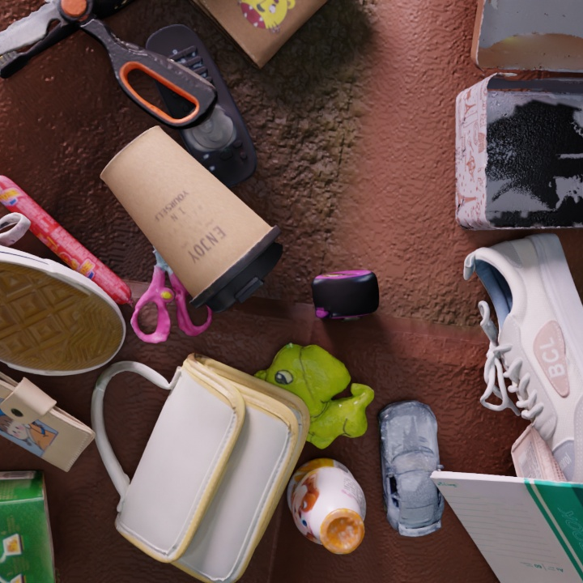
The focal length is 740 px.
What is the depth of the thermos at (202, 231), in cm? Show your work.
Edge pixels: (111, 159), (259, 286)
Real span across the line of sight ≈ 15.4 cm
Span in pixels = √((259 − 111)² + (286 − 159)²) = 195 px
Depth = focal length × real span ÷ span in pixels = 740 × 15.4 ÷ 195 = 58.4 cm
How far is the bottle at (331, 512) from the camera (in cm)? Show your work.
Edge pixels: (330, 458), (330, 551)
Real span across the line of sight ≈ 7.8 cm
Span in pixels = 551 − 458 = 93 px
Depth = focal length × real span ÷ span in pixels = 740 × 7.8 ÷ 93 = 62.1 cm
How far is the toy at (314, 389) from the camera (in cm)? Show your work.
Edge pixels: (280, 349), (362, 435)
Real span across the line of sight ≈ 10.4 cm
Span in pixels = √((362 − 280)² + (435 − 349)²) = 119 px
Depth = focal length × real span ÷ span in pixels = 740 × 10.4 ÷ 119 = 64.7 cm
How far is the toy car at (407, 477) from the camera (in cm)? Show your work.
Edge pixels: (405, 400), (416, 537)
Real span across the line of sight ≈ 12.4 cm
Span in pixels = √((416 − 405)² + (537 − 400)²) = 137 px
Depth = focal length × real span ÷ span in pixels = 740 × 12.4 ÷ 137 = 67.0 cm
